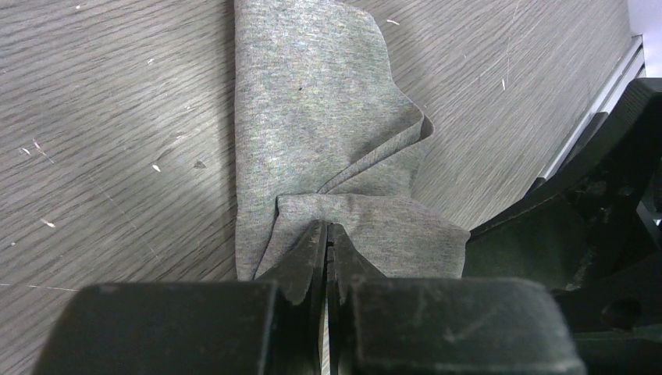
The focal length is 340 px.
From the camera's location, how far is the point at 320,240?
0.389ft

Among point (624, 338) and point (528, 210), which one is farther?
point (528, 210)

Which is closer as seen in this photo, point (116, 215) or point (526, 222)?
point (116, 215)

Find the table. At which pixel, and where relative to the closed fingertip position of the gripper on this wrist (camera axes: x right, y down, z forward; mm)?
(101, 118), offset (-72, -41, -41)

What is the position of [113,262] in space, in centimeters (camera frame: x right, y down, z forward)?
(-7.3, 2.4, 11.2)

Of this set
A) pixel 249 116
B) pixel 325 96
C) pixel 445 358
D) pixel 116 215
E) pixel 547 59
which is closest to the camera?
pixel 445 358

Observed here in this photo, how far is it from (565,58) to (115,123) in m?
0.390

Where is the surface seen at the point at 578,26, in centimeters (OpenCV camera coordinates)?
(25.6, -16.8, 34.5)

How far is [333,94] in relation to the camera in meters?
0.160

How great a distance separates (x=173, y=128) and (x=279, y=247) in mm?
61

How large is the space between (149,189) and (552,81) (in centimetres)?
34.9

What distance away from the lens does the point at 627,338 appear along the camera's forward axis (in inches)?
3.26

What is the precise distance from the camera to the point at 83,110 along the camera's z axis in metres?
0.105

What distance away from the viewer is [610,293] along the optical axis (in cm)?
9.1

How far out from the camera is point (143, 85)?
115mm

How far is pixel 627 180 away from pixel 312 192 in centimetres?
12.1

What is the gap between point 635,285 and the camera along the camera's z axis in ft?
0.282

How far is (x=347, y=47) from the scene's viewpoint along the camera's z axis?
163 millimetres
